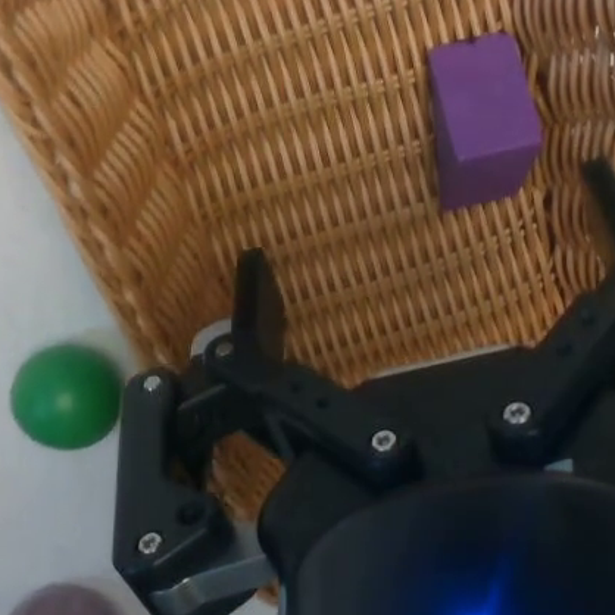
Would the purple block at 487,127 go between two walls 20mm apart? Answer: nope
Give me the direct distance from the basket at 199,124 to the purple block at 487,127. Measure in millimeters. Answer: 101mm
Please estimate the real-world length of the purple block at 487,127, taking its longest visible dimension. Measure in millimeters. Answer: 56mm
